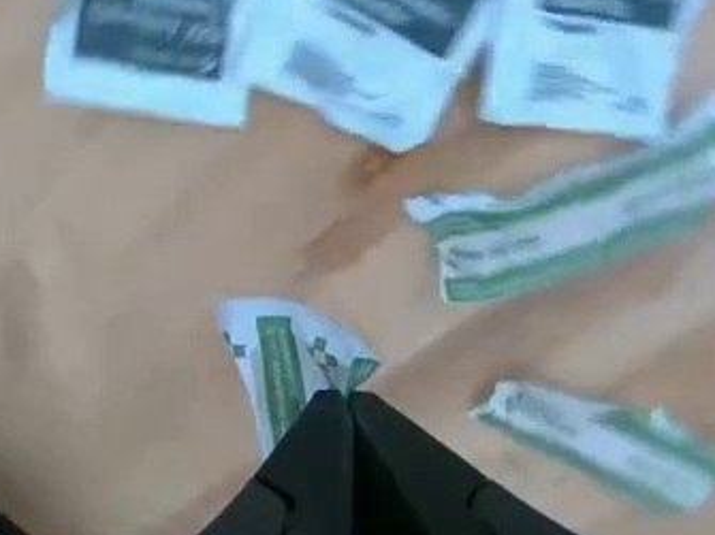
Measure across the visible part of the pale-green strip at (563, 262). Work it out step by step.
Physical size ≈ 7.3 cm
Edge pixels: (445, 297), (703, 223)
Apparent size = √((703 − 445)² + (297 − 223)²) = 268 px
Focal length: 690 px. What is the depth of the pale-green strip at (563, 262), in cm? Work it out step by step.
Depth = focal length × physical size / apparent size = 690 × 7.3 / 268 = 18.8 cm
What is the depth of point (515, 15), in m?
0.163
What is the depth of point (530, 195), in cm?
18.2
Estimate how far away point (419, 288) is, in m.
0.191
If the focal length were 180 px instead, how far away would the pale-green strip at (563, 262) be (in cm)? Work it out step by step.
Depth = focal length × physical size / apparent size = 180 × 7.3 / 268 = 4.9 cm
